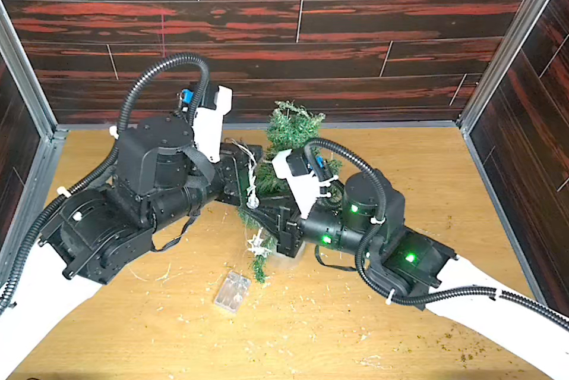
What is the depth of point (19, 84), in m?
1.111
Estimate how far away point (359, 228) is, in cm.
53.7
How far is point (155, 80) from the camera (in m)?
1.095
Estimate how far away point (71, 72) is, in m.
1.114
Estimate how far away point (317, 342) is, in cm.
85.8
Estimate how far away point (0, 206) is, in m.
1.026
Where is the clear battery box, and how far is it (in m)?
(233, 291), 0.912 m
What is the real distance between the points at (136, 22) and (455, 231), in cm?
87.8
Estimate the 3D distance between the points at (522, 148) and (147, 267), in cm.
90.4
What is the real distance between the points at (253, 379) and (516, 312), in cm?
50.3
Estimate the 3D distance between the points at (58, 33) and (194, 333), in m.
0.742
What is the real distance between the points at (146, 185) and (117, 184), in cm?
4.2
